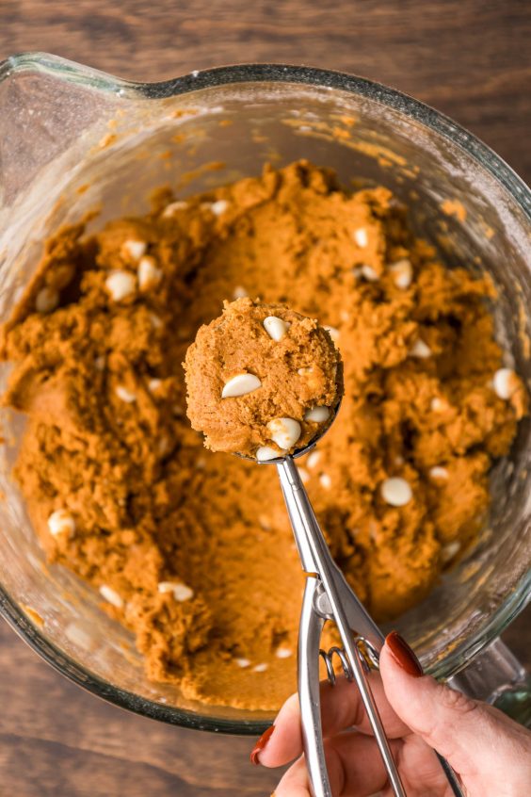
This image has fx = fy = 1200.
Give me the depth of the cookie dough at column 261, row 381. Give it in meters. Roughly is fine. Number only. 0.33
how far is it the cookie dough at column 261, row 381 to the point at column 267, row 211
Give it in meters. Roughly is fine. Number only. 0.10
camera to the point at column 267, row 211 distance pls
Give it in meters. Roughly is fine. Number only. 0.40
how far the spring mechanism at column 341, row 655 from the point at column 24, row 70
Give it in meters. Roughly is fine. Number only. 0.20
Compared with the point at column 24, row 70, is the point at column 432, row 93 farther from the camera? Yes.
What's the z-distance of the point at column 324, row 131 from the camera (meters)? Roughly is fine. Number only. 0.39
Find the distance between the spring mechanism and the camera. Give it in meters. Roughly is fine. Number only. 0.34
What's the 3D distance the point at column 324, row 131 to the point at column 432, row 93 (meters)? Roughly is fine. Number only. 0.05
